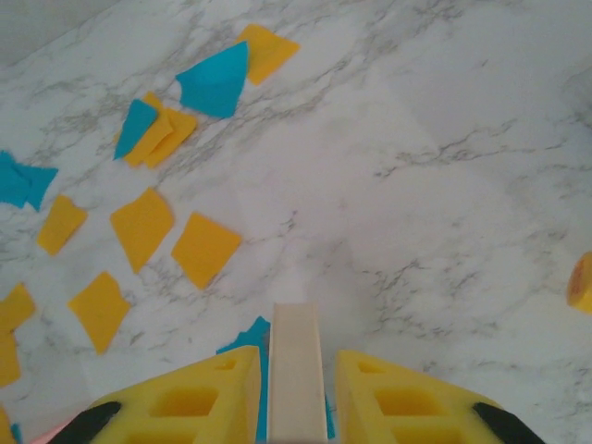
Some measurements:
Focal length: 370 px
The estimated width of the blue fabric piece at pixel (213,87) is 6.6 cm.
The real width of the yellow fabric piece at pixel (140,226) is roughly 5.4 cm.
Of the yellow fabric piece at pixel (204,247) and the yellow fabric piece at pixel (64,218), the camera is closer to the yellow fabric piece at pixel (204,247).
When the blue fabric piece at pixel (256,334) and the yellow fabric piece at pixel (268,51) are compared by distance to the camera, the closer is the blue fabric piece.
